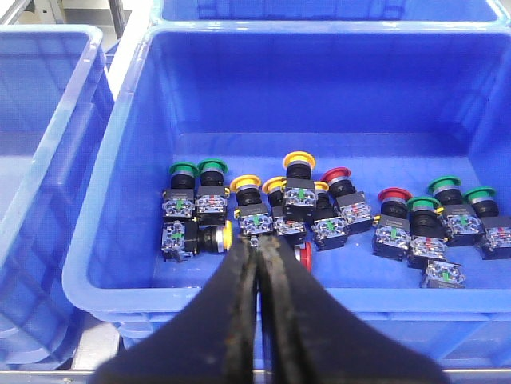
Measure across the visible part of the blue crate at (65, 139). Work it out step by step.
Real size ≈ 34.7 cm
Edge pixels: (56, 26), (56, 366)
Size in the image = 366 − 26 = 340 px
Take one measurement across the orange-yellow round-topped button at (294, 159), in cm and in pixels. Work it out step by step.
Real size ≈ 3.7 cm
Edge pixels: (283, 159), (314, 160)
Size in the image = √((314 − 283)² + (160 − 159)²) = 31 px
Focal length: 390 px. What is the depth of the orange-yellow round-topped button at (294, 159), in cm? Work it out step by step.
Depth = focal length × real size / size in the image = 390 × 3.7 / 31 = 46.5 cm
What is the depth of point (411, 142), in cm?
54.9
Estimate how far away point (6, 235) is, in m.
0.275
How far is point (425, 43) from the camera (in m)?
0.450
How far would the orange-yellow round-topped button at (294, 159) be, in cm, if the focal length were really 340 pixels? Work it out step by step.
Depth = focal length × real size / size in the image = 340 × 3.7 / 31 = 40.6 cm
